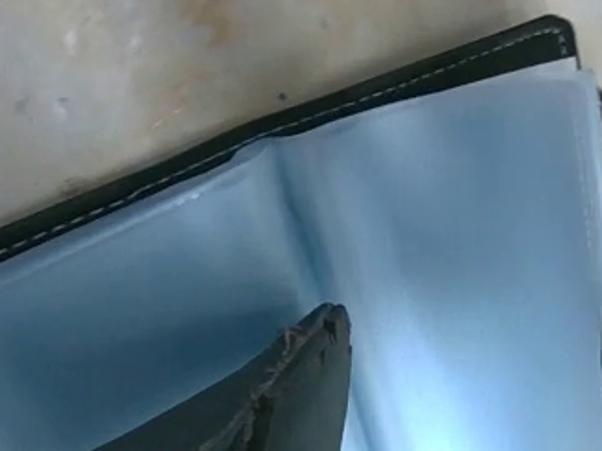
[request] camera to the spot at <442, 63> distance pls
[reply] 16.7cm.
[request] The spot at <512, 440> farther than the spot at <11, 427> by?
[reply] 3.7cm.
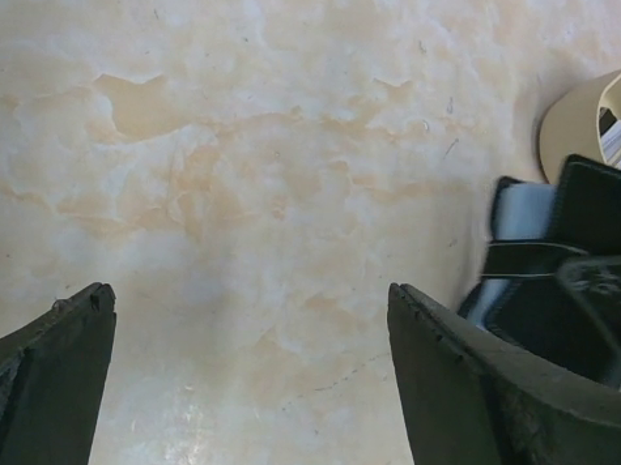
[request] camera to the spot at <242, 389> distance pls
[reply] 24.8cm.
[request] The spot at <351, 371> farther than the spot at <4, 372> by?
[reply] 19.9cm.
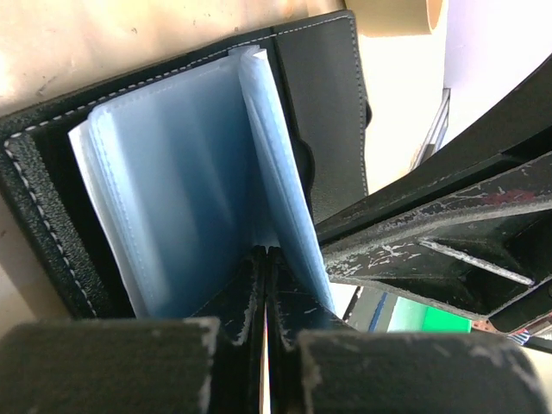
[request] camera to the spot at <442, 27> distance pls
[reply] 52.8cm.
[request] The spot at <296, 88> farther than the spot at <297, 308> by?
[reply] 5.4cm.
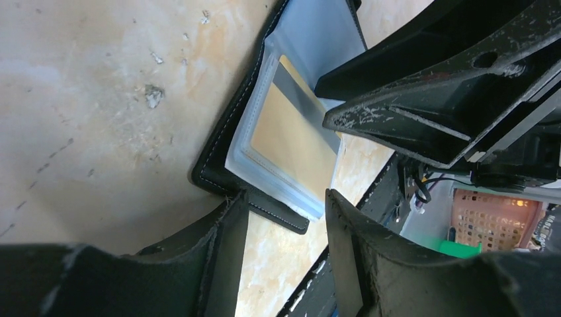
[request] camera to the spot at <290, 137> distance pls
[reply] 16.1cm.
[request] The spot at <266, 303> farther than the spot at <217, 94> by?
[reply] 5.1cm.
